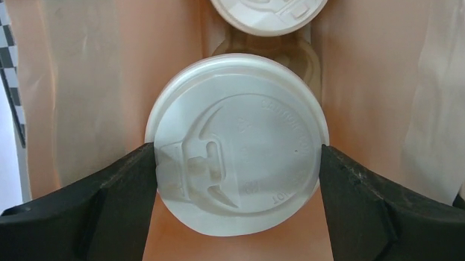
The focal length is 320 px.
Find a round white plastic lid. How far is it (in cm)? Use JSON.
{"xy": [237, 133], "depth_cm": 14.4}
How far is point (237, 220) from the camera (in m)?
0.154
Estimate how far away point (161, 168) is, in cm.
14.4
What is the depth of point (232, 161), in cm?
14.7
